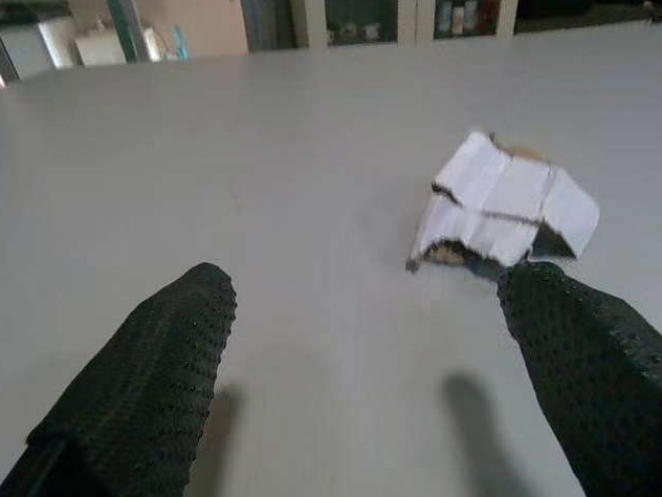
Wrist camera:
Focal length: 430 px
sensor-to-point 290,244 distance: 203 millimeters.
sensor-to-point 525,322 distance: 91 millimeters.
sensor-to-point 303,365 distance: 142 millimeters.
sensor-to-point 246,251 distance: 201 millimeters.
sensor-to-point 513,172 distance: 202 millimeters.
sensor-to-point 403,225 distance: 210 millimeters.
